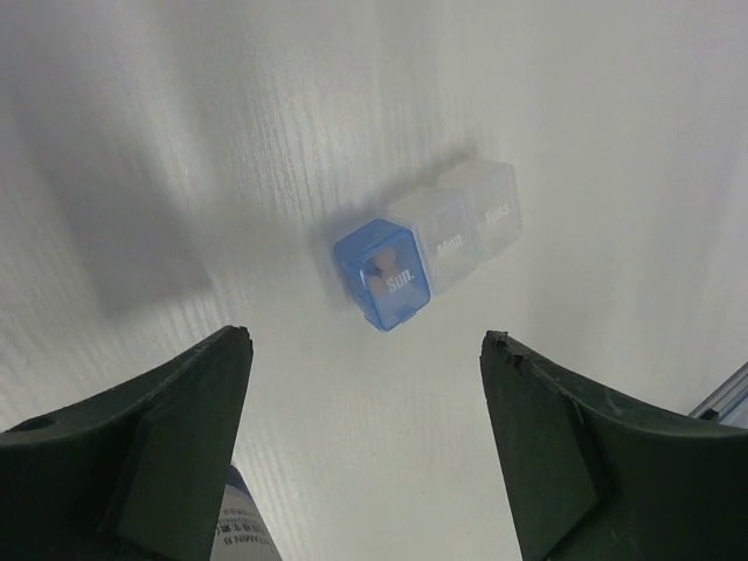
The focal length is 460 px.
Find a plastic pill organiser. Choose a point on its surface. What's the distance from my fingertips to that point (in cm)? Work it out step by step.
Where the fingertips would meet: pixel (364, 339), depth ~ 14.9 cm
Plastic pill organiser: pixel (440, 233), depth ~ 18.9 cm
Ahead = object depth - fingertip depth = 18.9 - 14.9 = 4.0 cm
Right of the fingertips ~ 3.0 cm
Down from the fingertips ~ -3.9 cm
Distance = sqrt(ahead**2 + right**2 + down**2) = sqrt(4.0**2 + 3.0**2 + (-3.9)**2) = 6.3 cm
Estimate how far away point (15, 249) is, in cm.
12.8
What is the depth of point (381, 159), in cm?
18.4
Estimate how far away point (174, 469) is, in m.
0.091
